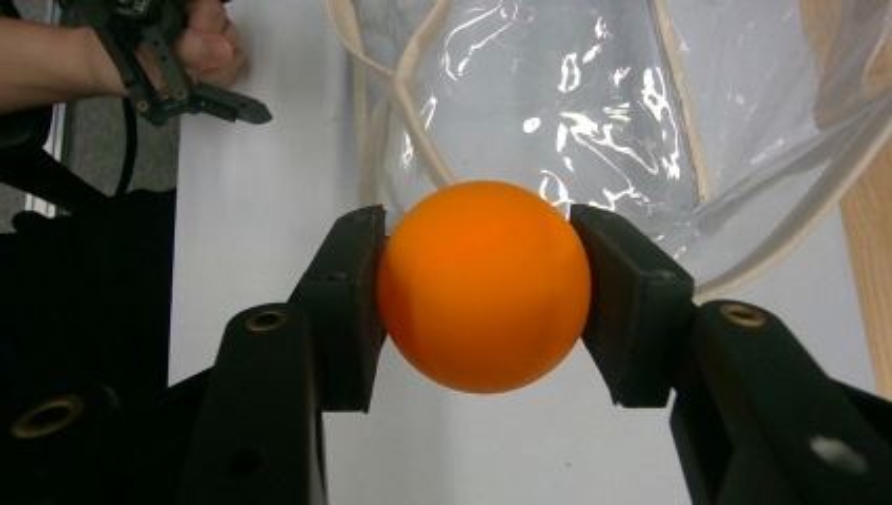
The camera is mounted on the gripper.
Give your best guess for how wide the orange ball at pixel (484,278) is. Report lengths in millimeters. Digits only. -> 43
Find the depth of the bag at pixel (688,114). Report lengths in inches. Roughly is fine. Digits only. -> 13
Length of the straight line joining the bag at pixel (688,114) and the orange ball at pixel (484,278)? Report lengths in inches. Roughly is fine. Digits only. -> 13
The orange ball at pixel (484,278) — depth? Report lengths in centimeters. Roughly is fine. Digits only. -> 9
